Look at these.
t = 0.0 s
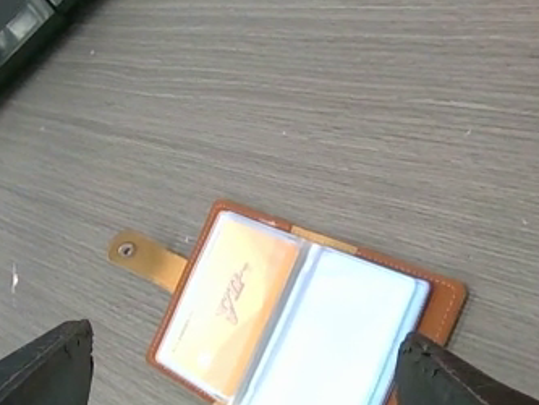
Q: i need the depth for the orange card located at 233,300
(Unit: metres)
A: 0.335
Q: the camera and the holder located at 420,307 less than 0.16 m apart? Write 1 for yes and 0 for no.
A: 0
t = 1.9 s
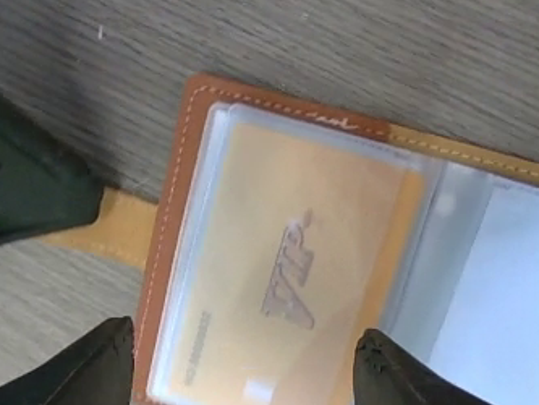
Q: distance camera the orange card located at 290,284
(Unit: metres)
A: 0.180
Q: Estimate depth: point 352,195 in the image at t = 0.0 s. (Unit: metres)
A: 0.326
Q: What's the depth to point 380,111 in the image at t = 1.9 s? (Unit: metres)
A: 0.176
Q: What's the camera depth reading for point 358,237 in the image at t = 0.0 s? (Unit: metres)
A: 0.316
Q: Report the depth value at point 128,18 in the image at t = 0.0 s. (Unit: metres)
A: 0.490
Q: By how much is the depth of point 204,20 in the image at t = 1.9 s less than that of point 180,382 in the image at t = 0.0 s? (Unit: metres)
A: 0.154
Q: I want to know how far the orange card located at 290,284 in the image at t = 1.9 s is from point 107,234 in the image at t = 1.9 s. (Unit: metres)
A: 0.060
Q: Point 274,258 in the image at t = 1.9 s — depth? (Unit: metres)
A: 0.180
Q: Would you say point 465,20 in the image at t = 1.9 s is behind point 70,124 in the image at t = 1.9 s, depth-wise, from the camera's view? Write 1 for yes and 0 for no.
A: 0
